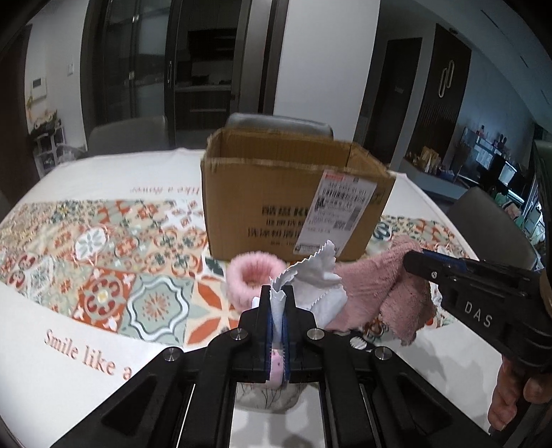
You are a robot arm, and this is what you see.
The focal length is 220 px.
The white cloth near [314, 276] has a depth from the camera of 12.7cm.
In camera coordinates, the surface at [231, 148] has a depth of 33.7cm.
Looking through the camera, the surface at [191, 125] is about 298.6cm away.
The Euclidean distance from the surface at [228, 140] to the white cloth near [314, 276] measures 28.0cm.
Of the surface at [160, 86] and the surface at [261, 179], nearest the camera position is the surface at [261, 179].
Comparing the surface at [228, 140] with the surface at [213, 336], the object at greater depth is the surface at [228, 140].
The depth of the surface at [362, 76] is 112.2cm.
